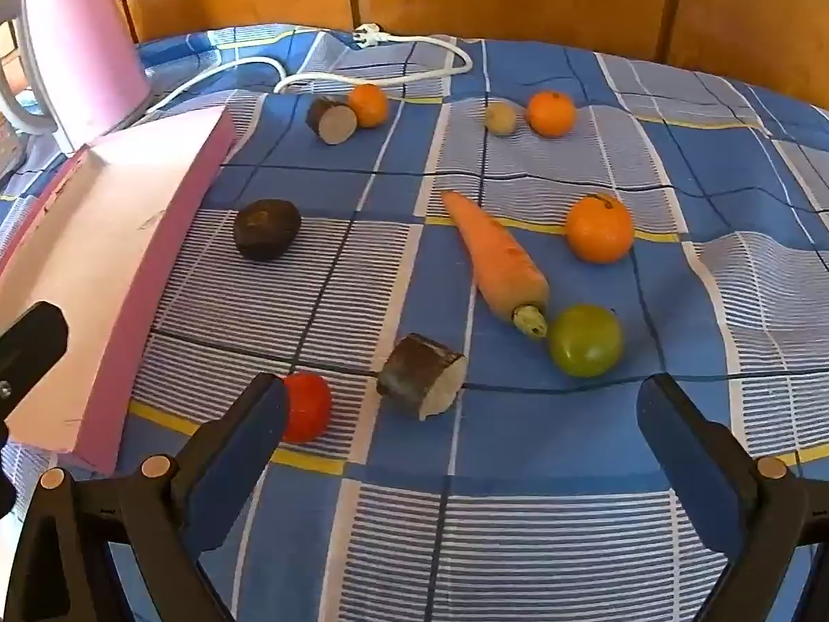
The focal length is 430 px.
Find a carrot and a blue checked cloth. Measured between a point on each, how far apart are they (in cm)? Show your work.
Carrot: pixel (512, 285), depth ≈ 19.3 cm
Blue checked cloth: pixel (515, 527), depth ≈ 13.3 cm
Gap across the image ≈ 8.6 cm
Depth gap = 19.3 - 13.3 = 6.0 cm
Distance = √(gap across the image² + depth gap²) = √(8.6² + 6.0²) = 10.5 cm
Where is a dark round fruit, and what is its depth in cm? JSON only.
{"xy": [265, 226], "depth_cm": 22.5}
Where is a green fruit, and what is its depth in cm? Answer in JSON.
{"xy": [585, 336], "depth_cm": 17.1}
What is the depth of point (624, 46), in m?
0.468
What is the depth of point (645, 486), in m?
0.141
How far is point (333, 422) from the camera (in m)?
0.165
